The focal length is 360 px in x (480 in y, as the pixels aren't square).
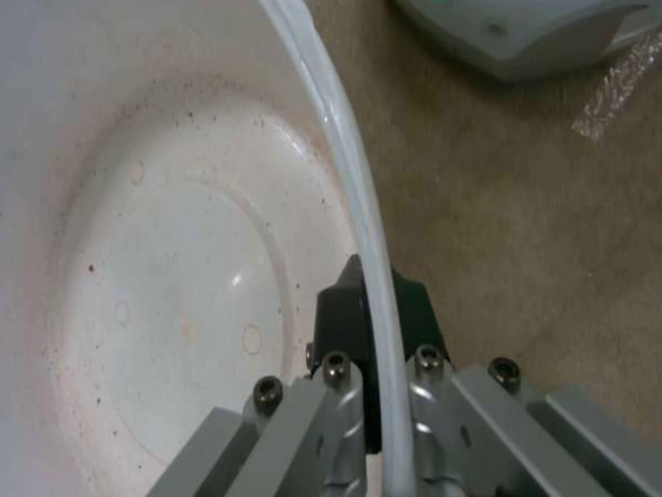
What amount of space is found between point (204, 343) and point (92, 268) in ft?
0.266

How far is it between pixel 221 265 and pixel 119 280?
0.066 m

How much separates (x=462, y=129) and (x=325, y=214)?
1.697 feet

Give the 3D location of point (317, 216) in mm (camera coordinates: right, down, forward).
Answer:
(-7, -13, 195)

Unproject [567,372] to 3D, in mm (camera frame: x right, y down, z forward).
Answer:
(397, 156, 585)

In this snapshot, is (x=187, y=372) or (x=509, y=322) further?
(x=509, y=322)

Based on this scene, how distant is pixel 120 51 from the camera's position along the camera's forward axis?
0.185 meters

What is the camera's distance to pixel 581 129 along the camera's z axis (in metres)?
0.570

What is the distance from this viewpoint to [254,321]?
7.95 inches

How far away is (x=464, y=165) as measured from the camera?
2.062ft

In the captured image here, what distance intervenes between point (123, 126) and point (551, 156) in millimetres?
621

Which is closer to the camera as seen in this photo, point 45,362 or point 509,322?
point 45,362

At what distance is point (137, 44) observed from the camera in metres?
0.183

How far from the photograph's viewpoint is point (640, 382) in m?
0.556

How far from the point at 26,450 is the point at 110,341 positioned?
0.194 ft

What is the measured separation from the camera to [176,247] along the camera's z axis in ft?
0.692

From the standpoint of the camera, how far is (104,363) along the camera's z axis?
217 millimetres

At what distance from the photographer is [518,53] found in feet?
1.585

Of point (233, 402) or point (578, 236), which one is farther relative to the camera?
point (578, 236)

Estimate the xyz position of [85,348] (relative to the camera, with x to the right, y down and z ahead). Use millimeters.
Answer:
(-151, 46, 219)

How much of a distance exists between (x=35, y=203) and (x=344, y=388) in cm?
21.0
